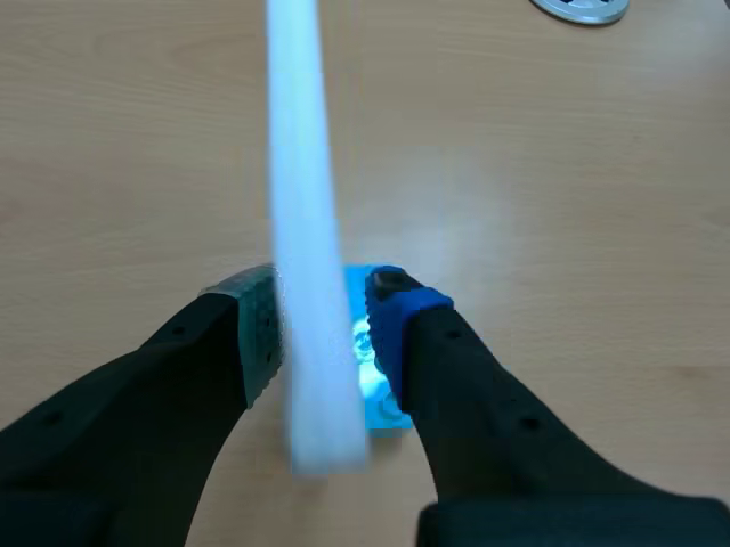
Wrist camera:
How far is the spot at (x=672, y=394) from where the picture was taken? In centimetres, please.
Answer:
21.1
Camera-to-spot at (x=625, y=433) range? In centimetres, please.
Answer:
20.0
What is the depth value of the card at pixel (x=379, y=401)? In centimetres, please.
Answer:
15.9
Let me know the depth of the spot at (x=412, y=303). In centimetres, please.
Answer:
9.5
